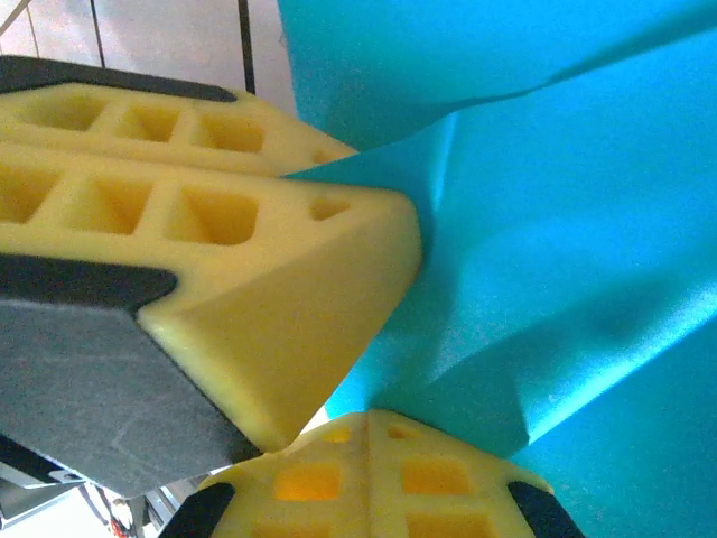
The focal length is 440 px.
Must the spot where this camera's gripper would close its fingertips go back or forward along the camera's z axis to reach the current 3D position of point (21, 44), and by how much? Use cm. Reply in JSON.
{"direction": "forward", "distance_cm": 15.7}

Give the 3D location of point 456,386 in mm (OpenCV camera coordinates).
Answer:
(17, 19, 75)

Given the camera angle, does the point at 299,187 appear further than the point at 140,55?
No

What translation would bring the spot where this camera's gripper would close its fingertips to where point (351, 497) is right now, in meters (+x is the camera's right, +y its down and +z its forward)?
(-0.003, -0.004, -0.032)

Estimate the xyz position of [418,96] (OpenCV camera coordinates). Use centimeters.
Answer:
(0.9, -2.7, 6.8)

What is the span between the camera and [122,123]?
0.216 ft

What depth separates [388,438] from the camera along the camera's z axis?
7.8 cm

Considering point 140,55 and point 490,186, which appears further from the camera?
point 140,55

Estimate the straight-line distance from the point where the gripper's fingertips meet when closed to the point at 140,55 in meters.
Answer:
0.133

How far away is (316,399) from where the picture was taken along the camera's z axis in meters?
0.065

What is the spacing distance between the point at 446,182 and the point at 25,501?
14.42 inches

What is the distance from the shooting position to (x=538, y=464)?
0.224 ft

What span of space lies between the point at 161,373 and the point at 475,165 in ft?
0.156

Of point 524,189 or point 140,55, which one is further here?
point 140,55

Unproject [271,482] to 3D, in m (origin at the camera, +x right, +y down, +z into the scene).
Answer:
(-0.013, 0.031, 0.066)

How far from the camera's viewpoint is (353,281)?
61 millimetres

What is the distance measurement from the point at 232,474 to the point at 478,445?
41mm

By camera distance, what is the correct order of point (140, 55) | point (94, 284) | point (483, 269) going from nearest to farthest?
point (94, 284) → point (483, 269) → point (140, 55)

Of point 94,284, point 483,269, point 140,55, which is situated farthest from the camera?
point 140,55

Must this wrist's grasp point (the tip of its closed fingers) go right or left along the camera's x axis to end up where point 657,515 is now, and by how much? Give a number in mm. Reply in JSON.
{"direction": "right", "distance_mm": 37}

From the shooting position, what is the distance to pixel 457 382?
2.95 inches

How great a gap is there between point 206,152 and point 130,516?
0.316 meters

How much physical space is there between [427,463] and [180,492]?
201 millimetres

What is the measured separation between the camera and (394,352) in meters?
0.083

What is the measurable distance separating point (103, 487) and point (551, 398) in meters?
0.071

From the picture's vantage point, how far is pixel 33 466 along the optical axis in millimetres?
79

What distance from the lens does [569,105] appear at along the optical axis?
51 millimetres
